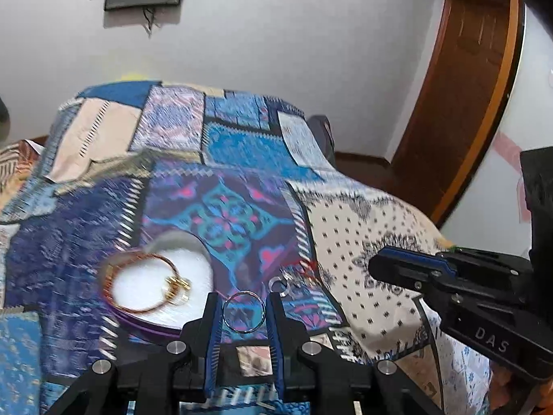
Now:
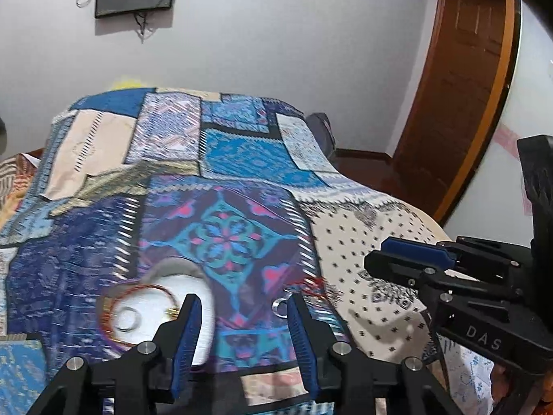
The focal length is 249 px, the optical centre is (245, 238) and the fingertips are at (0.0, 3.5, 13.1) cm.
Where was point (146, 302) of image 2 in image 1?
[147, 271]
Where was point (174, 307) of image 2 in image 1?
[175, 276]
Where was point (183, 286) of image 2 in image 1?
[183, 259]
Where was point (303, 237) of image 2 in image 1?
[299, 222]
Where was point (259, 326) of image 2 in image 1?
[254, 302]
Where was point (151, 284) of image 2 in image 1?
[153, 254]
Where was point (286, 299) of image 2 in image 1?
[281, 279]
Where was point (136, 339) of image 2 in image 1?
[137, 306]
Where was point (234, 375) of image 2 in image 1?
[230, 346]
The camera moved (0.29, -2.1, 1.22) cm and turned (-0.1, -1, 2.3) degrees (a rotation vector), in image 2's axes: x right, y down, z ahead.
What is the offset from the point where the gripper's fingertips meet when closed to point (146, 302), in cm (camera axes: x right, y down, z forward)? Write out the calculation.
Match in image 1: (147, 271)
Lens distortion: too large to triangulate
Depth by eye ≈ 18.6 cm
Right of the camera ≈ -8.0 cm
Down from the camera ≈ 5.2 cm
Offset = (right, down, depth) - fingertips = (-8.0, 5.2, 18.6) - (0.0, 3.5, 13.1) = (-8.0, 1.7, 5.5) cm
Would the fingertips close on that exact spot? no
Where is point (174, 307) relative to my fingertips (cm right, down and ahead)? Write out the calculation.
Match in image 1: (175, 276)
Lens distortion: too large to triangulate
Depth by eye ≈ 18.5 cm
Right of the camera ≈ -5.5 cm
Down from the camera ≈ 5.5 cm
Offset = (right, down, depth) - fingertips = (-5.5, 5.5, 18.5) - (0.0, 3.5, 13.1) = (-5.5, 2.0, 5.4) cm
Would the fingertips close on that exact spot? no
